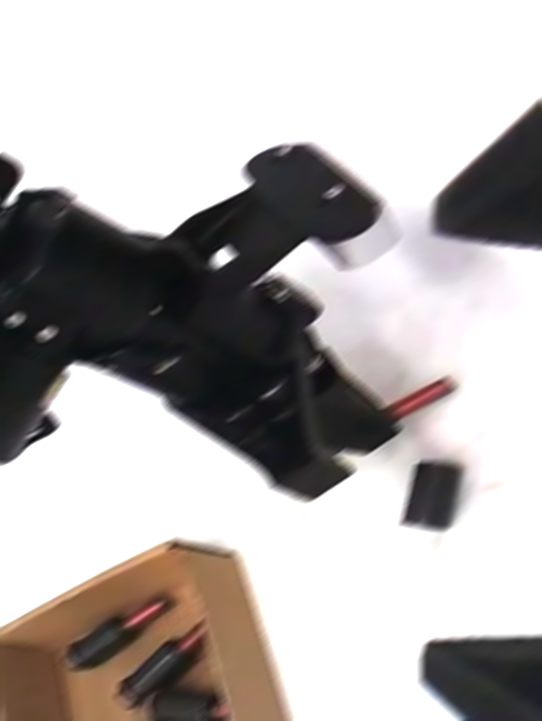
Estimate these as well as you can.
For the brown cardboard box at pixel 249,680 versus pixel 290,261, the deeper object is pixel 290,261.
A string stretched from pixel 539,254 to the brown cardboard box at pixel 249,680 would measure 22 cm.
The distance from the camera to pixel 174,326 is 29 cm.
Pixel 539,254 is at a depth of 39 cm.
